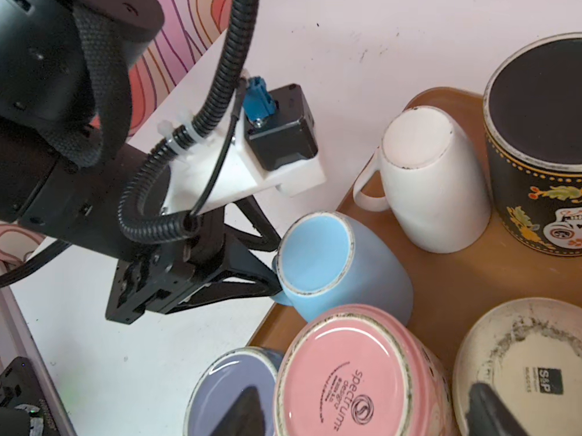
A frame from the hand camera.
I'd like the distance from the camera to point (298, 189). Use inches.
8.5
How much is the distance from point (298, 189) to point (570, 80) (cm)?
17.7
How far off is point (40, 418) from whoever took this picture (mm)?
461
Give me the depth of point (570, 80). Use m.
0.208
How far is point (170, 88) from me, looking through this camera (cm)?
72.7
